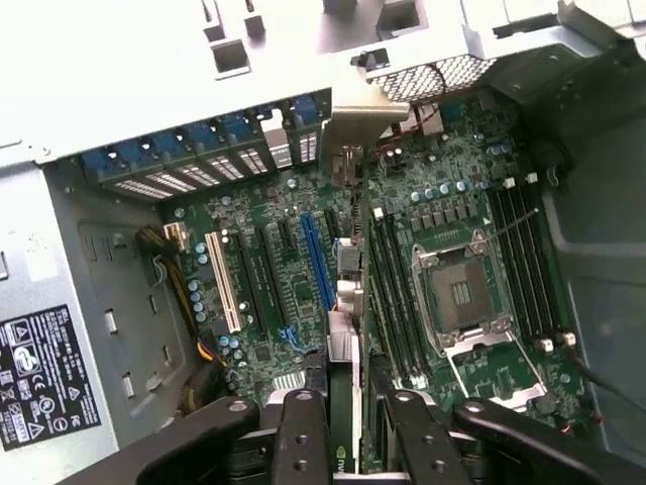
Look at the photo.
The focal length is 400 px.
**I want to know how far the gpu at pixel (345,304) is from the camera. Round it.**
Approximately 6 inches

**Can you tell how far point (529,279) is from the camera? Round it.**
Approximately 14 inches

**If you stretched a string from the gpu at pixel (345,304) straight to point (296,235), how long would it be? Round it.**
Approximately 8 inches

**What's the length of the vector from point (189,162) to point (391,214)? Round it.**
Approximately 7 inches

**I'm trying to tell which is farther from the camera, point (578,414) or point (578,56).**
Point (578,414)

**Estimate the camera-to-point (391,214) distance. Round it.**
Approximately 13 inches

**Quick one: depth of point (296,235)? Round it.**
Approximately 14 inches

